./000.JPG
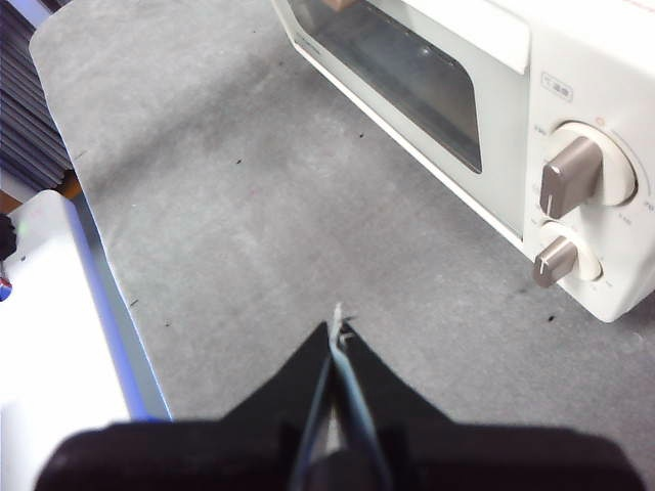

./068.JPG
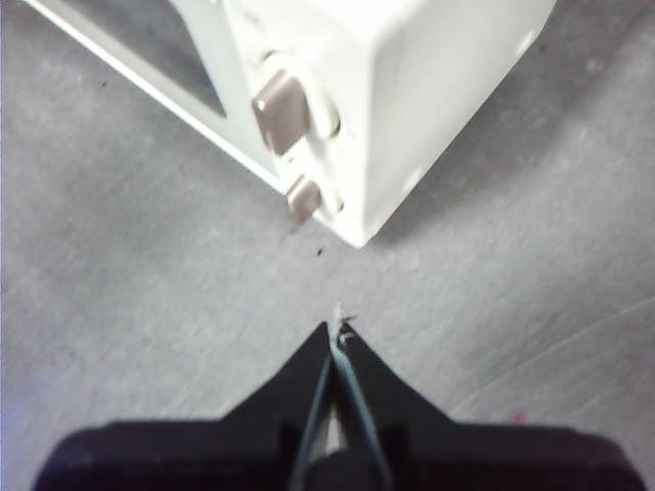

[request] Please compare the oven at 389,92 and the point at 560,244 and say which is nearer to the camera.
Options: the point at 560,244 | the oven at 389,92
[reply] the oven at 389,92
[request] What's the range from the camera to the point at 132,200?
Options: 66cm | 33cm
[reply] 33cm
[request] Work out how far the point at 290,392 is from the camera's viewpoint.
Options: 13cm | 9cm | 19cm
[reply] 9cm
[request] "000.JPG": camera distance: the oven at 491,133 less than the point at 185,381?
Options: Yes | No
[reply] Yes
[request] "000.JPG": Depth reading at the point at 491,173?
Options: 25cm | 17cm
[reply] 25cm
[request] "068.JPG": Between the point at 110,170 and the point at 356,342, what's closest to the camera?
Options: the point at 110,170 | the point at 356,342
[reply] the point at 356,342
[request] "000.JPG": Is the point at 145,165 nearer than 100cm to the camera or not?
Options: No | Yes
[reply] Yes
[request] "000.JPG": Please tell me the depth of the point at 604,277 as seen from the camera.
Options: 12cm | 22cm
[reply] 22cm
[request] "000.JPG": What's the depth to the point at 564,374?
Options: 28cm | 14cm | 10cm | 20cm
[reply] 28cm
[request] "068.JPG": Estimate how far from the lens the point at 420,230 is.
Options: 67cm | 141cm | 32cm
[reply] 32cm
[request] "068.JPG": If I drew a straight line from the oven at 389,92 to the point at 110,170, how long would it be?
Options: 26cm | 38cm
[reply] 26cm
